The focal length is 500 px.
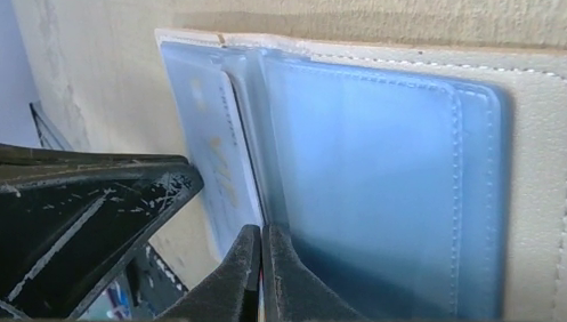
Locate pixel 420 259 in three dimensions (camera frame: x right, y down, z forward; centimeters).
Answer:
(3.0, 2.2, 11.1)

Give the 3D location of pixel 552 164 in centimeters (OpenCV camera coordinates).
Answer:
(4.3, 0.1, 8.0)

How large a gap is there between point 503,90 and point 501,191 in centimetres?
1.8

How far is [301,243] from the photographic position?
5.89 inches

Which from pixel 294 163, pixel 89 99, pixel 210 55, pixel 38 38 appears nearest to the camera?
pixel 294 163

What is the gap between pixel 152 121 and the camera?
0.255m

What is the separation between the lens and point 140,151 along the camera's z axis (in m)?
0.289

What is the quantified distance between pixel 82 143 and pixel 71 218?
294 millimetres

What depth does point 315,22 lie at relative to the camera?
0.123 meters

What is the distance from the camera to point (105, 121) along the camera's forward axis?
34.2 centimetres

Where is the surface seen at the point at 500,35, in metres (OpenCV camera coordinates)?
(0.036, -0.021, 0.084)

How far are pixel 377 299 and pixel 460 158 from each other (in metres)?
0.051

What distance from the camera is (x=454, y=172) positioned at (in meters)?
0.096

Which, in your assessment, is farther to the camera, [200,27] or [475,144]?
[200,27]

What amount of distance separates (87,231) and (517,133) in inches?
5.78

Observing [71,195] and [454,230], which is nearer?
[454,230]

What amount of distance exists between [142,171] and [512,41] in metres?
0.132

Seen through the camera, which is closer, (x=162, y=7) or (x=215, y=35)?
(x=215, y=35)

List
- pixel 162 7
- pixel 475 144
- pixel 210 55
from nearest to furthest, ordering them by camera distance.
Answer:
pixel 475 144
pixel 210 55
pixel 162 7

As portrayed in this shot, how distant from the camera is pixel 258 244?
0.125 metres

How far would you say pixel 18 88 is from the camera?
634mm

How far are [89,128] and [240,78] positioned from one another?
0.293m

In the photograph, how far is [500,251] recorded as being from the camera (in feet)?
0.305
